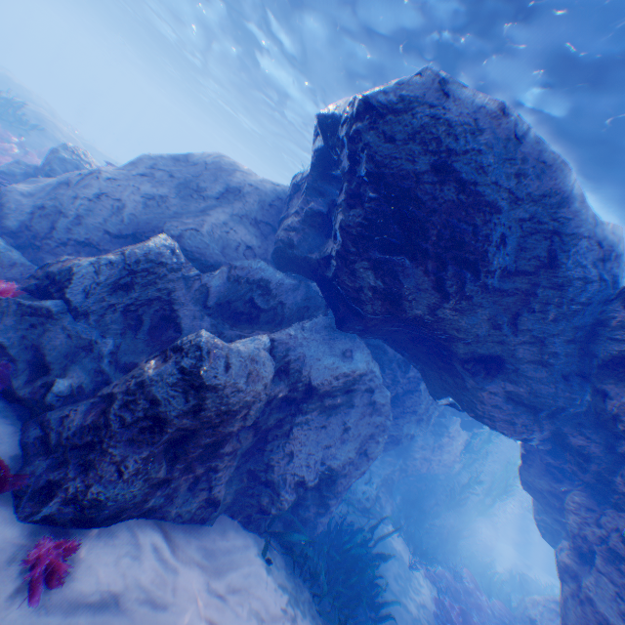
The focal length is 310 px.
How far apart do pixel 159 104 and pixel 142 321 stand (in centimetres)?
8432

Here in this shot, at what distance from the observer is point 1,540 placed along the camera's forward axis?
2.75 meters

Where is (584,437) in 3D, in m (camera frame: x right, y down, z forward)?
(4.65, 2.15, 5.35)

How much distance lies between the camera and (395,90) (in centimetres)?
434

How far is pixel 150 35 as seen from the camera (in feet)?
91.0

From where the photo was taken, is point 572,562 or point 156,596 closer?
point 156,596

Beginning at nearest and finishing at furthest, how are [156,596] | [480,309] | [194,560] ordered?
[156,596] < [194,560] < [480,309]

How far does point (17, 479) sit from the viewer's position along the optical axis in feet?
9.96

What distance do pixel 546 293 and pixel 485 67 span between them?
7.99 m

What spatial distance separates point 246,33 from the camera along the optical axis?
16125mm

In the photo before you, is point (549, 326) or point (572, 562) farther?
point (572, 562)

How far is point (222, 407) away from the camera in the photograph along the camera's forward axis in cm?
395

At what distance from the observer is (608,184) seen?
373 inches

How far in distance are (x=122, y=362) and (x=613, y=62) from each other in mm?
11266

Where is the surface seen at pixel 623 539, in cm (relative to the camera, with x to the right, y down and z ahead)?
(440, 321, 442)

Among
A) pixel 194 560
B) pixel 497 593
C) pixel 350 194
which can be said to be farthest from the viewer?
pixel 497 593

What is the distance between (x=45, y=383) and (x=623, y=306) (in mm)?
7753

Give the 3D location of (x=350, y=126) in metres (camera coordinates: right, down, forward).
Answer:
(0.57, -2.84, 4.77)

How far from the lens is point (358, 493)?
986 cm

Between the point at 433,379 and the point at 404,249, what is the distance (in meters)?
2.88

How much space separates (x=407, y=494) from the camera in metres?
13.6

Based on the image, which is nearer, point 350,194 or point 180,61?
point 350,194

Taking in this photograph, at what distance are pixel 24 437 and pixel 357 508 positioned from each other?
8.80m
